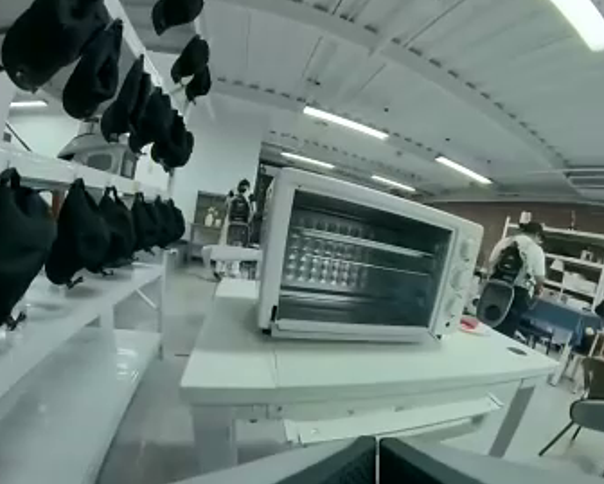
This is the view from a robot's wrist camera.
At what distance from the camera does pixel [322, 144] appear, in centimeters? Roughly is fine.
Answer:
541 centimeters
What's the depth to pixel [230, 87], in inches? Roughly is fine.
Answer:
157 inches
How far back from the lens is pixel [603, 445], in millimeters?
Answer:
720 millimeters
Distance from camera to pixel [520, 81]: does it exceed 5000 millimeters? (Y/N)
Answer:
N
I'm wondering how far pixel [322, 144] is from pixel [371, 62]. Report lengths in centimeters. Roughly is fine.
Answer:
263 centimeters
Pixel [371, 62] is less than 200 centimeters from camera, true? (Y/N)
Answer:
N
